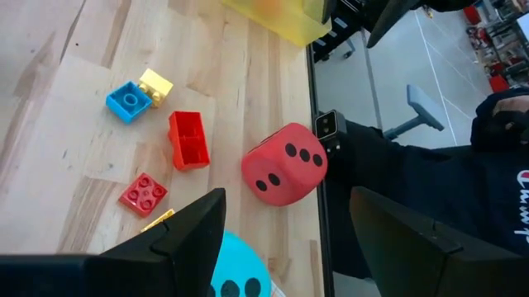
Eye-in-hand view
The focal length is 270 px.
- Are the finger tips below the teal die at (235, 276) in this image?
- No.
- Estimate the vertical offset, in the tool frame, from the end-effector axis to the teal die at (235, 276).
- It's 0.123 m down in the gripper's frame.
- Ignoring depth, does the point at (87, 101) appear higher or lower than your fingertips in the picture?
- The point at (87, 101) is higher in the picture.
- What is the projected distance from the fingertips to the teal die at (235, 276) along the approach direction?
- 0.081 m more.
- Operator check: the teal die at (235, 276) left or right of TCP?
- Left, no doubt.
